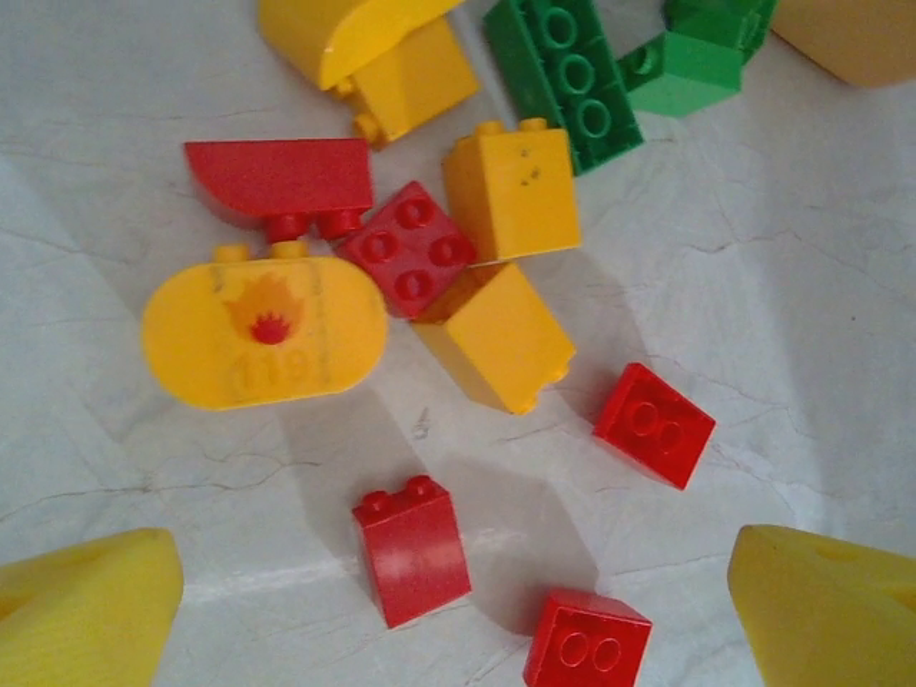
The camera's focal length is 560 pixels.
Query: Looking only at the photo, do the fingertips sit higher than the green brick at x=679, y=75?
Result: No.
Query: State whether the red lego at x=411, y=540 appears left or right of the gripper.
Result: Left, that's it.
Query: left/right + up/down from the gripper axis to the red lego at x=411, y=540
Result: The sideways and vertical offset from the gripper's axis to the red lego at x=411, y=540 is 13 mm to the left and 67 mm down.
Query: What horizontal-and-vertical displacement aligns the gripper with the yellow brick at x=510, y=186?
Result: Just 18 mm to the right and 40 mm up.
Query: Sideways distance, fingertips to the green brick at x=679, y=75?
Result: 81 mm to the right.
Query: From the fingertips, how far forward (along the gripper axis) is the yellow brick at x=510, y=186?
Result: Estimated 110 mm.
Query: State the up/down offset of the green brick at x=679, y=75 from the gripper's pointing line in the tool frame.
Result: Looks like 72 mm up.
